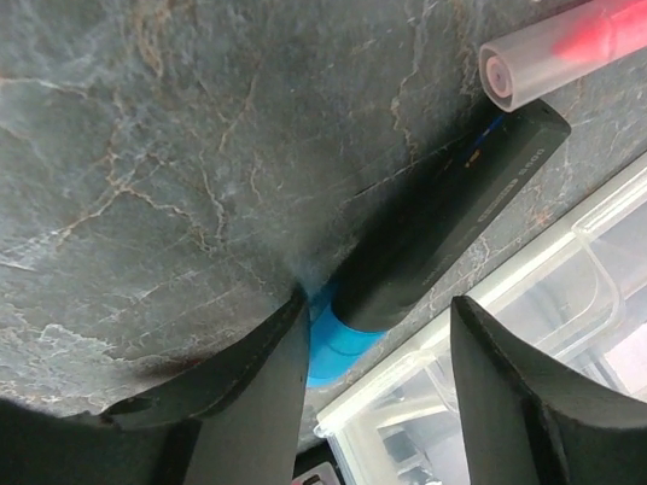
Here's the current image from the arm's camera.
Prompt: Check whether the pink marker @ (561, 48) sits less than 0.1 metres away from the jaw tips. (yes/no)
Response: yes

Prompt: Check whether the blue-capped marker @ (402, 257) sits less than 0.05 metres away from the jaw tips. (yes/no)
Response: yes

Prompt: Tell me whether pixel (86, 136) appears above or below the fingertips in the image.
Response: above

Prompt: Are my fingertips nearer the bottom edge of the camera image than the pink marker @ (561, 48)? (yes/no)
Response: yes

